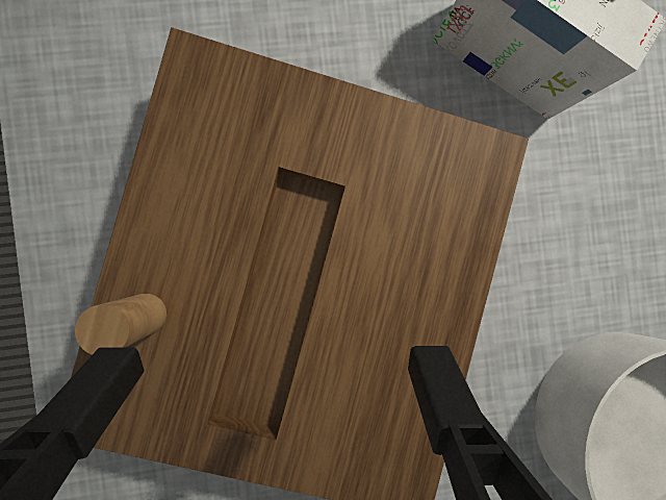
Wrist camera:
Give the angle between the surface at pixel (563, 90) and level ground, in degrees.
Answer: 90
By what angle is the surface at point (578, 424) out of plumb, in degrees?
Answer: 1
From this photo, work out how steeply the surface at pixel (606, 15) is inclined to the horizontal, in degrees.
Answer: 0
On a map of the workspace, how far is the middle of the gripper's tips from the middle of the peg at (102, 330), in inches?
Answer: 3
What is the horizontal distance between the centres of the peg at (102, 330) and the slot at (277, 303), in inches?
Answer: 3
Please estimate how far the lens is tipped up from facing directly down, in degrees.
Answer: 4
